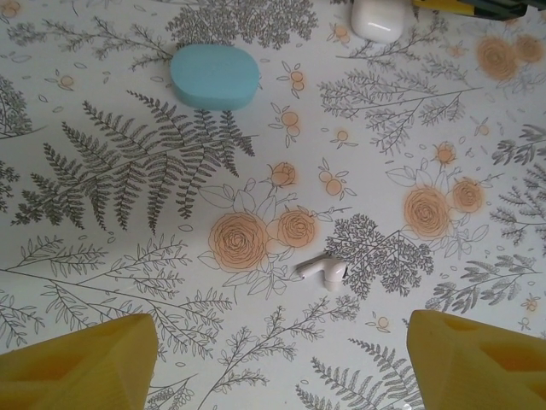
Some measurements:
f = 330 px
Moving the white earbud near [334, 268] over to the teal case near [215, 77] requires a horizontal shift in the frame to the left.
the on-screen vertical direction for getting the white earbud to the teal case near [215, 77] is up
